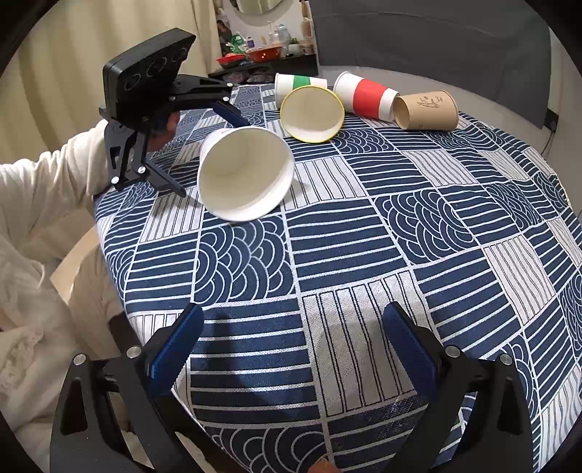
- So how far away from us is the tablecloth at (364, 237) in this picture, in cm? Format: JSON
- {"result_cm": 15.2}
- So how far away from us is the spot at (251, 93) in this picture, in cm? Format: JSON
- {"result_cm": 52.6}
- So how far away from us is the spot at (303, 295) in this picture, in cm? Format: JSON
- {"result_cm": 13.1}
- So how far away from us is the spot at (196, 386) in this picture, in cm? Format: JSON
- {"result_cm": 10.0}
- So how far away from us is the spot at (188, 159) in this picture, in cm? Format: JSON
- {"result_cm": 28.4}
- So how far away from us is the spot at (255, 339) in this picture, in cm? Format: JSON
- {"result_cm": 11.7}
